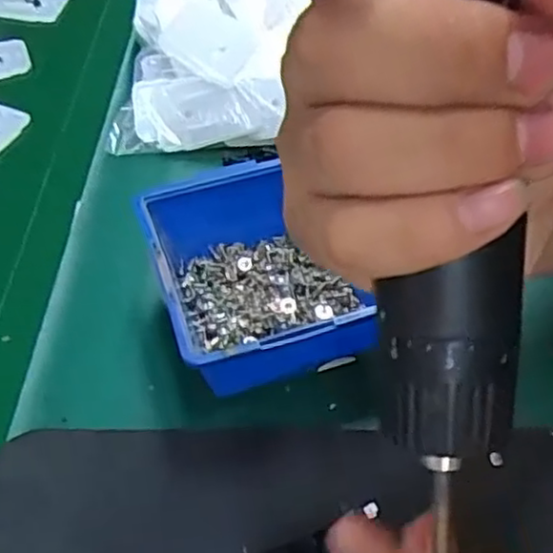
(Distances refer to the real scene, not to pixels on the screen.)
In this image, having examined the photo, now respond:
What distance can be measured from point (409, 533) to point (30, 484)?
190 mm

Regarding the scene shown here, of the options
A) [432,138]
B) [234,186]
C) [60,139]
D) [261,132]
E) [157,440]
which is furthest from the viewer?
[60,139]

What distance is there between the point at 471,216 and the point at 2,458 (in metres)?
0.271

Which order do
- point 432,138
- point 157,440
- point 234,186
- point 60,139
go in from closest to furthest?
point 432,138 → point 157,440 → point 234,186 → point 60,139

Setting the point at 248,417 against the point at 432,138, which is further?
the point at 248,417

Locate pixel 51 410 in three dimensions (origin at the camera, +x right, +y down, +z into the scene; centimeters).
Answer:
(-11.4, 6.8, 35.0)

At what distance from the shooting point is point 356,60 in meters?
0.135

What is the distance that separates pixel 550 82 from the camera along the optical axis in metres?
0.134

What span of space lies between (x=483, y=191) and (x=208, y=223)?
10.28 inches

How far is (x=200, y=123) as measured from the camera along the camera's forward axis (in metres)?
0.459

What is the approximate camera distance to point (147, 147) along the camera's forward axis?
462 millimetres

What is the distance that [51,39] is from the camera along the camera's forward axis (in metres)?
0.564

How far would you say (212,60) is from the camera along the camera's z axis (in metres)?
0.465

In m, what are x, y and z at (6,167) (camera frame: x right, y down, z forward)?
(-0.184, -0.074, 0.481)

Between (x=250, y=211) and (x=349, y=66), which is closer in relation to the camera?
(x=349, y=66)

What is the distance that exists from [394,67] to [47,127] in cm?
42.7

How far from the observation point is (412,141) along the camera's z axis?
13.6 cm

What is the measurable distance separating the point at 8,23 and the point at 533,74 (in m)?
0.534

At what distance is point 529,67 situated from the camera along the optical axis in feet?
0.434

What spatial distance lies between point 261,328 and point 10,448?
135mm

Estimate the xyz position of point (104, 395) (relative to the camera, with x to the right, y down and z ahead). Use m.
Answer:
(-0.089, 0.061, 0.356)

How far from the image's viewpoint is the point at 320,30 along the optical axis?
5.44 inches
